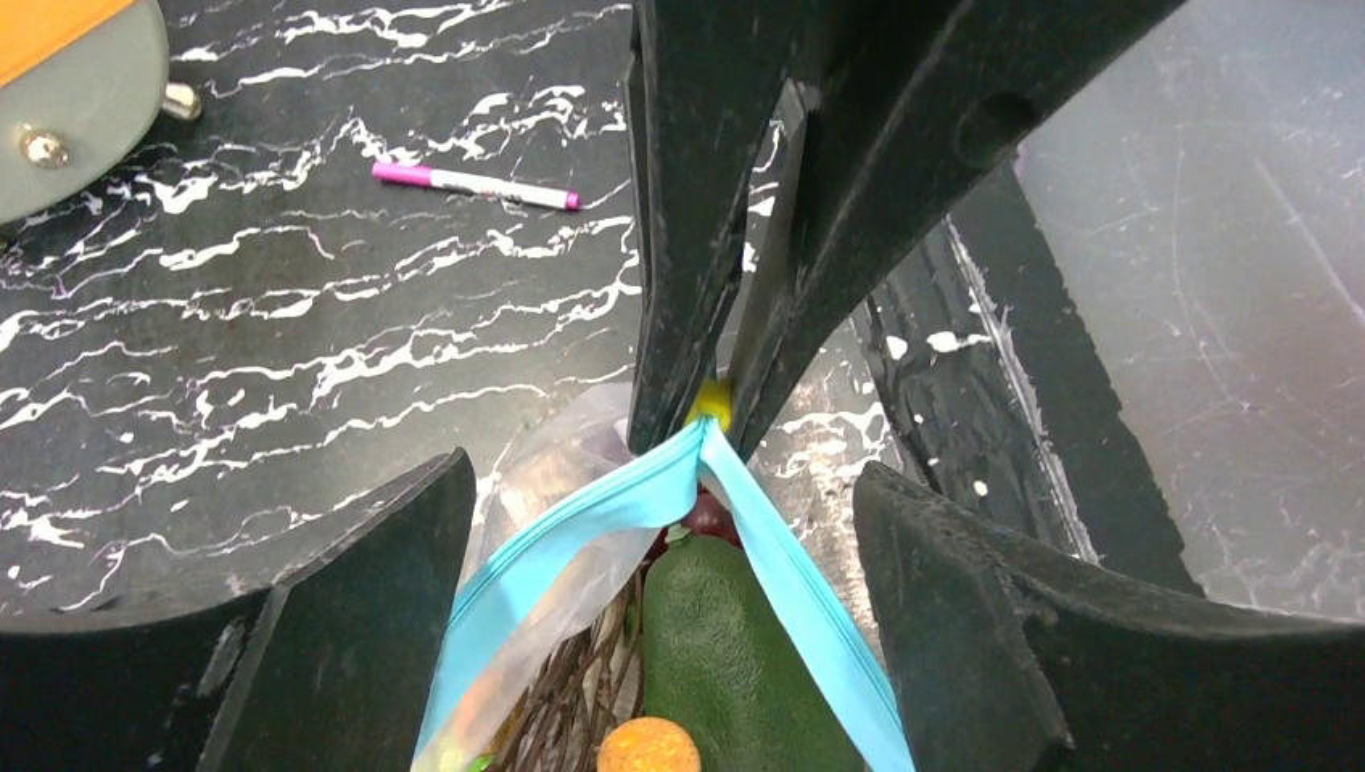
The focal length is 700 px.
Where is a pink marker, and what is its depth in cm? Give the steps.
Position in the image: (414, 176)
Edges: (372, 168), (579, 202)
Size in pixels = √((579 - 372)² + (202 - 168)²) = 210 px
Real size ≈ 14.5 cm
Distance from the camera = focal length × real size / size in pixels = 700 × 14.5 / 210 = 48.3 cm
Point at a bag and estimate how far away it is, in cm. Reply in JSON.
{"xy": [641, 497], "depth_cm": 12.6}
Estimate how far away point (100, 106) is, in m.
0.43
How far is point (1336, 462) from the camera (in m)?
0.39
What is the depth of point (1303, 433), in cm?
39.3
